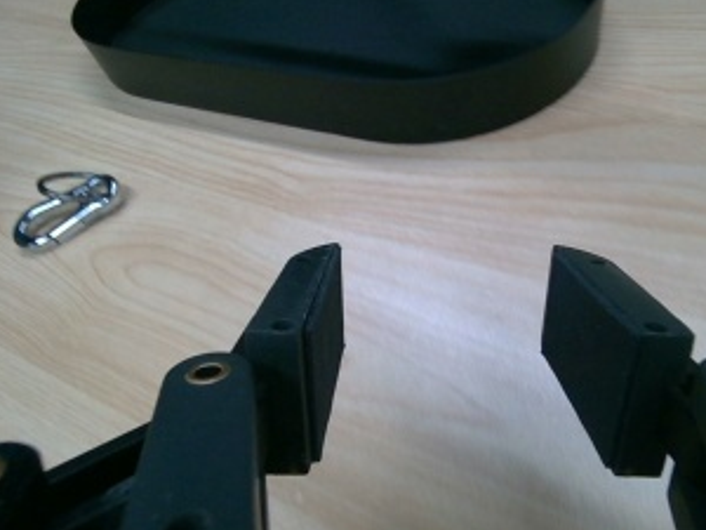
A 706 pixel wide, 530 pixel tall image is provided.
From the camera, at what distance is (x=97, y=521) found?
0.064 meters

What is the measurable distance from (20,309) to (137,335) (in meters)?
0.059

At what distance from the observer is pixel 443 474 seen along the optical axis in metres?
0.132

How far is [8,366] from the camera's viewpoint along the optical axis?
0.638ft

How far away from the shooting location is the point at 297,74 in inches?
8.35

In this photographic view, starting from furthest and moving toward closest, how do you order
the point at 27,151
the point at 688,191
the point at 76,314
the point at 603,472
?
1. the point at 27,151
2. the point at 76,314
3. the point at 688,191
4. the point at 603,472

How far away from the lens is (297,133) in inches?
9.32

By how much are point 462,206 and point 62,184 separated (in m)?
0.192

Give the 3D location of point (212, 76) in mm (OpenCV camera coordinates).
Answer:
(-63, -86, 240)

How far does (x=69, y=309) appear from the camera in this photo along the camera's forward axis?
204mm

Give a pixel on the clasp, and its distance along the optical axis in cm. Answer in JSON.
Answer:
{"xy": [64, 208], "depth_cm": 24.2}

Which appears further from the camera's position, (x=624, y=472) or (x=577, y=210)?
(x=577, y=210)

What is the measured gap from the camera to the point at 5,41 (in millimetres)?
384

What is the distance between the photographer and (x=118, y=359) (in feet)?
0.603

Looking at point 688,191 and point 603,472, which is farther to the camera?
point 688,191

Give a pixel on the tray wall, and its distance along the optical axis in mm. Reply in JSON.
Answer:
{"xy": [377, 97], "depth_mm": 199}

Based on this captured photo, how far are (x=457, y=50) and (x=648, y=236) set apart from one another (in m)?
0.135

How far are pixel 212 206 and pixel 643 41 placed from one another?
0.665ft

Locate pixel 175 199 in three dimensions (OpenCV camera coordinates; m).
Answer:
(-0.076, -0.028, 0.229)
